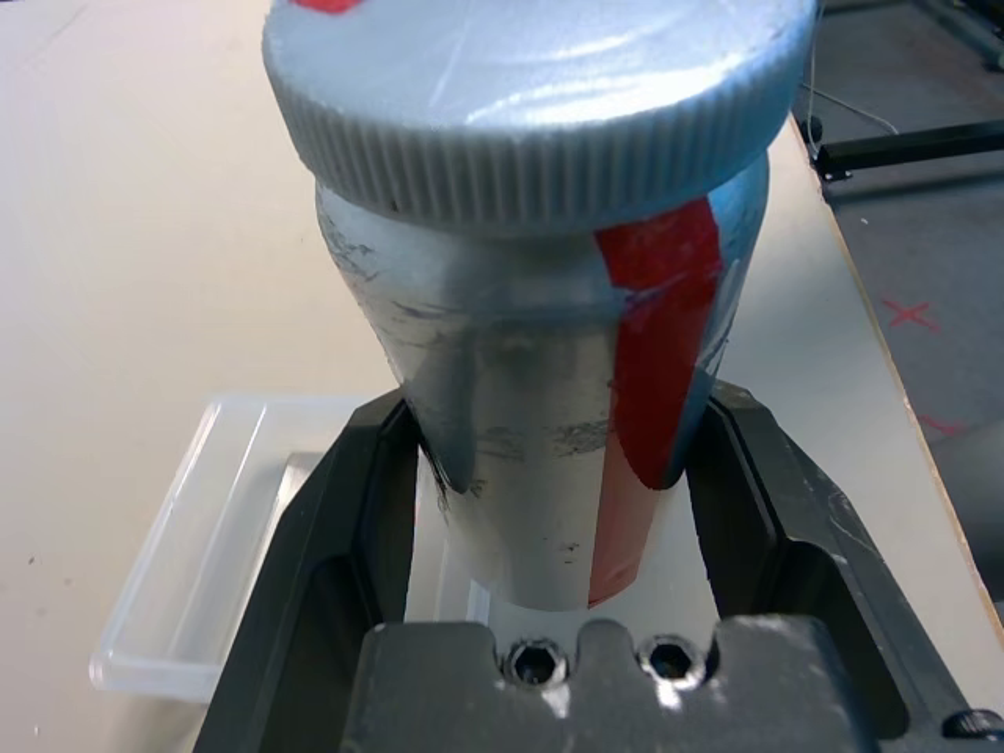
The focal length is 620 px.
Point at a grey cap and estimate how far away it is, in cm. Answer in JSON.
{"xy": [472, 116], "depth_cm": 5.6}
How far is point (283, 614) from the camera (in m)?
0.08
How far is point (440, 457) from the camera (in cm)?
11.3
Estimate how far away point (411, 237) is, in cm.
7.0
